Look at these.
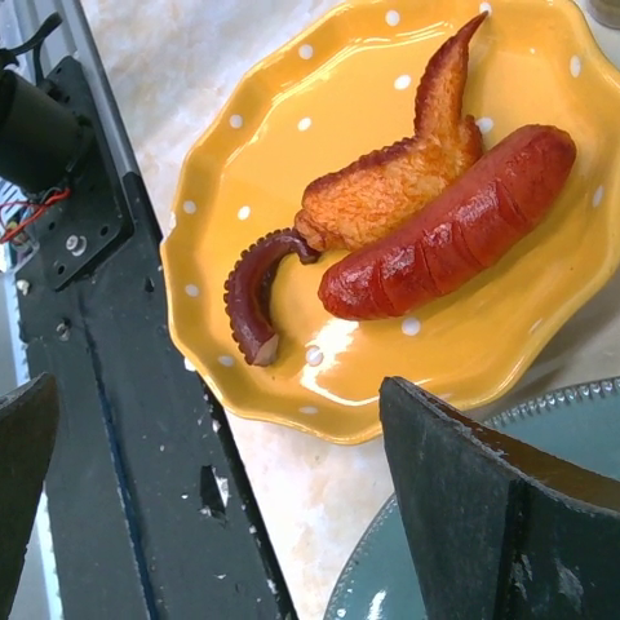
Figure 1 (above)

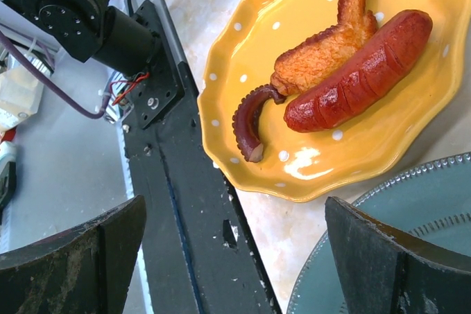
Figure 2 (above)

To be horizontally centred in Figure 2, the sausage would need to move left.
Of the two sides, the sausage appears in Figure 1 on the right.
